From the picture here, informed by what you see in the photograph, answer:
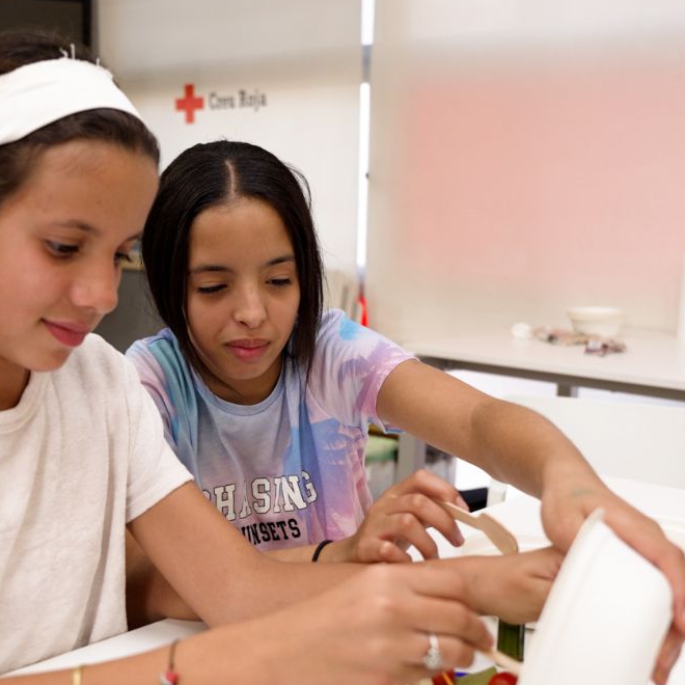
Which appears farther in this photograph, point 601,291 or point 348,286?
point 348,286

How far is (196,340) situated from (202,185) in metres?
0.24

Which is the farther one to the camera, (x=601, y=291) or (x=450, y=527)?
(x=601, y=291)

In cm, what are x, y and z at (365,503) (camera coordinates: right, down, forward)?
(4, 30, 174)

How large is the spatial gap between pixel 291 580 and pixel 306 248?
1.95 feet

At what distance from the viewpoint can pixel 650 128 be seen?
3413 millimetres

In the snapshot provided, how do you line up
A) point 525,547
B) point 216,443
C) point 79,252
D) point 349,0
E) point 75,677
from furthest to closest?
point 349,0, point 216,443, point 525,547, point 79,252, point 75,677

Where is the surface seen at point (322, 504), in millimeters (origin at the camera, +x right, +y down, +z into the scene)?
(-34, 276, 1606)

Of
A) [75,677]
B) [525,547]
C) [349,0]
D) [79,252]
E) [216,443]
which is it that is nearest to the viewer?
[75,677]

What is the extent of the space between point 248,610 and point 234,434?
0.52 meters

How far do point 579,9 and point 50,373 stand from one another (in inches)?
120

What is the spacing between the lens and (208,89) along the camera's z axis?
494 centimetres

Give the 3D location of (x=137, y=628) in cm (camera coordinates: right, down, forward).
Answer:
(-25, 35, 115)

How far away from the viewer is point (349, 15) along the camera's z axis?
4249 millimetres

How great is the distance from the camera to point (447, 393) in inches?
56.0

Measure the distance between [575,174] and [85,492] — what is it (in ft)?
9.56

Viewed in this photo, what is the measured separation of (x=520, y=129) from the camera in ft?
12.4

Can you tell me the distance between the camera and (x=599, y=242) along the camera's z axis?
3584 millimetres

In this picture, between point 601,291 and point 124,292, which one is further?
point 124,292

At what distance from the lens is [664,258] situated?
341cm

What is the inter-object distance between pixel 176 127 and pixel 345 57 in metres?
1.24

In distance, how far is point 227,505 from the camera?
1.50 m

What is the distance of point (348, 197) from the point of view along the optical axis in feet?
14.4
